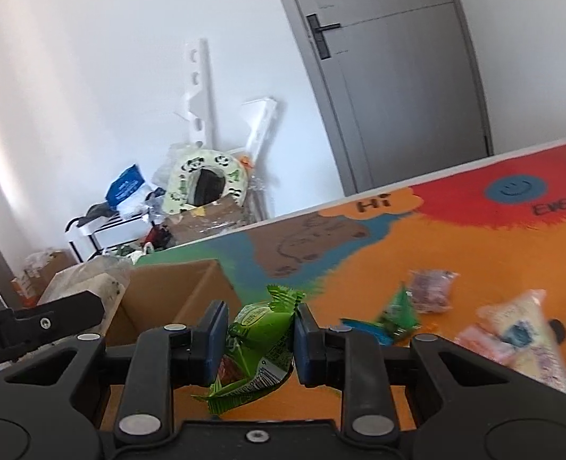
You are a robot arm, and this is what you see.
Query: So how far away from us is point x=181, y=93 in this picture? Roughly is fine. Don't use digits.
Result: One hundred ninety-one centimetres
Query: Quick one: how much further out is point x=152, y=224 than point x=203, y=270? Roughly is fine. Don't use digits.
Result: One hundred sixty-nine centimetres
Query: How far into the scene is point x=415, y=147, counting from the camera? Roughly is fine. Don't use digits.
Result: One hundred ninety-six centimetres
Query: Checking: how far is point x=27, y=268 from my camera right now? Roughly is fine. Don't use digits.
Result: Two hundred twenty-seven centimetres
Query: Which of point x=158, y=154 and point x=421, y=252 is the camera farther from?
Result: Point x=158, y=154
